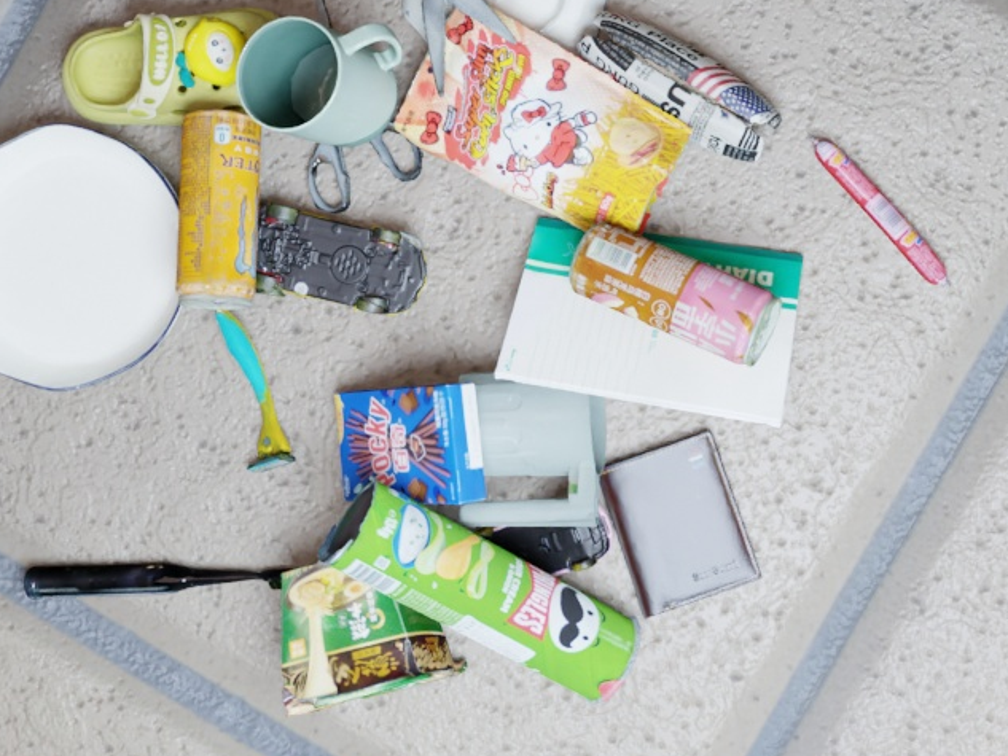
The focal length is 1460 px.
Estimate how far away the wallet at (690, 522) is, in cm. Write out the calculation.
Edge pixels: (651, 448), (703, 598)
Actual span ~ 12.2 cm
Apparent span = sqrt((703 - 651)**2 + (598 - 448)**2) = 159 px
Distance from the camera = focal length * actual span / apparent span = 1460 * 12.2 / 159 = 112.0 cm
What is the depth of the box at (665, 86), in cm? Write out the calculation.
Edge pixels: (592, 22), (763, 148)
Actual span ~ 15.9 cm
Apparent span = sqrt((763 - 592)**2 + (148 - 22)**2) = 212 px
Distance from the camera = focal length * actual span / apparent span = 1460 * 15.9 / 212 = 109.5 cm
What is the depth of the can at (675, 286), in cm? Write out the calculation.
Edge pixels: (576, 251), (770, 334)
Actual span ~ 15.2 cm
Apparent span = sqrt((770 - 576)**2 + (334 - 251)**2) = 211 px
Distance from the camera = focal length * actual span / apparent span = 1460 * 15.2 / 211 = 105.2 cm
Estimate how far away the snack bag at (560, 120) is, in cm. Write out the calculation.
Edge pixels: (419, 66), (662, 192)
Actual span ~ 20.6 cm
Apparent span = sqrt((662 - 419)**2 + (192 - 66)**2) = 274 px
Distance from the camera = focal length * actual span / apparent span = 1460 * 20.6 / 274 = 109.8 cm
